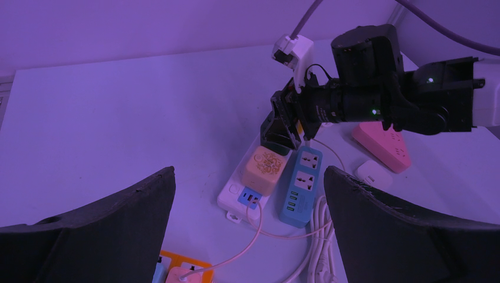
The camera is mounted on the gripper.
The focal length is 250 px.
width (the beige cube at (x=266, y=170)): 6 cm
